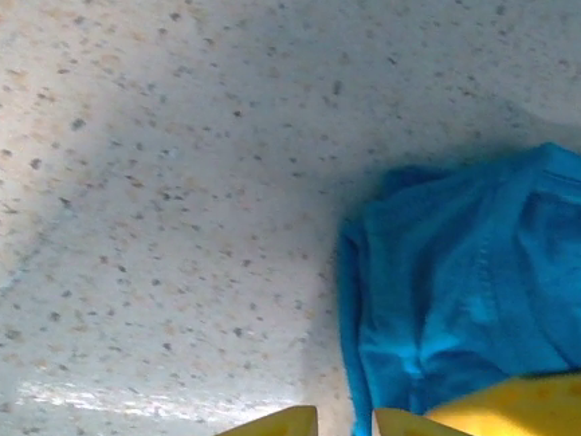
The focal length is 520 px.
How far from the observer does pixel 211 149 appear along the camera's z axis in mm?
197

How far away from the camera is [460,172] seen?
21.3 centimetres

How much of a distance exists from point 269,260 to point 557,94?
0.160m

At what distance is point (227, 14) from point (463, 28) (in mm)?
101

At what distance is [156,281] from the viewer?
0.199 m

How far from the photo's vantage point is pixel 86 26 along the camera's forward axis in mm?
178

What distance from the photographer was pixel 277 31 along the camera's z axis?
197 mm

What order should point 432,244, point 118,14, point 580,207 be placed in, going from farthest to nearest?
point 580,207 → point 432,244 → point 118,14

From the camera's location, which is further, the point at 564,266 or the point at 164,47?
the point at 564,266

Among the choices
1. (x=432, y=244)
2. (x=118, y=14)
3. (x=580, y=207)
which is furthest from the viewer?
(x=580, y=207)

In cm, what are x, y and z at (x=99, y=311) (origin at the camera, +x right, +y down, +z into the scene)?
(-6.9, 3.4, 19.4)

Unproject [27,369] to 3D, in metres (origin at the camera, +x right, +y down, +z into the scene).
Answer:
(-0.093, 0.054, 0.190)

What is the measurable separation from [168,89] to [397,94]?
0.300 feet

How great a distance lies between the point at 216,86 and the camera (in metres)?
0.194

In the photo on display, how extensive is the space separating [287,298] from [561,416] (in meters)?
0.114

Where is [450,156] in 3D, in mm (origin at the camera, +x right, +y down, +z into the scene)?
(71, -27, 229)

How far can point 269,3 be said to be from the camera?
7.65 inches

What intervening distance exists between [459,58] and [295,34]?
0.074 metres

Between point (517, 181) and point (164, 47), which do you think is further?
point (517, 181)

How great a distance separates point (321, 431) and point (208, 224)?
109 millimetres

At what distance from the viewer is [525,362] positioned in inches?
8.66

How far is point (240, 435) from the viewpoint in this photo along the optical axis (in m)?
0.077

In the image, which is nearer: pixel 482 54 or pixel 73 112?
pixel 73 112
